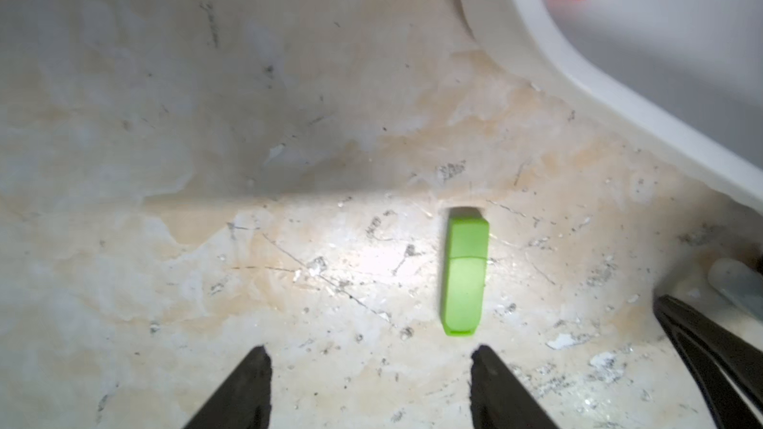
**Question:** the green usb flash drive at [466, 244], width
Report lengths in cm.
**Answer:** 1.9 cm

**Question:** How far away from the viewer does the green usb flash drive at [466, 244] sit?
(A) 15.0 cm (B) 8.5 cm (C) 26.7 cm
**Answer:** A

